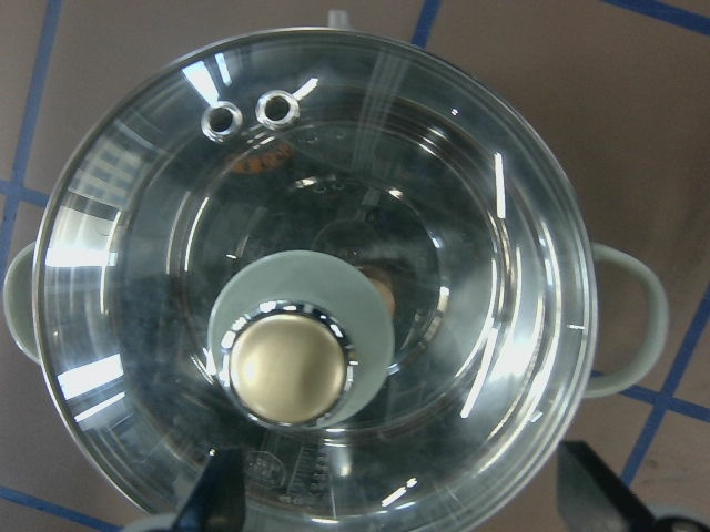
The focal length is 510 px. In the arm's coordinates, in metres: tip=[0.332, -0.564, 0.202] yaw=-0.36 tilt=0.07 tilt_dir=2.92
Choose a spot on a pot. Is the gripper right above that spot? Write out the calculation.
Pot: pixel (250, 276)
Going straight down, the gripper lands at: (396, 319)
Error right in the picture ≈ -0.048 m
Error up in the picture ≈ 0.054 m
Picture right, in the arm's axes = (cos(yaw), sin(yaw)) = (cos(-0.36), sin(-0.36)) = (0.936, -0.352)
Picture up, in the arm's axes = (-sin(yaw), cos(yaw)) = (0.352, 0.936)
Move = error right · picture right + error up · picture up = -0.048 · (0.936, -0.352) + 0.054 · (0.352, 0.936) = (-0.026, 0.067) m
Target = tip + move = (0.332, -0.564) + (-0.026, 0.067) = (0.306, -0.497) m
Length of the move = √((-0.026)² + 0.067²) = 0.072 m
Lined up (within 0.02 m)? 0.072 ≥ 0.02, so no
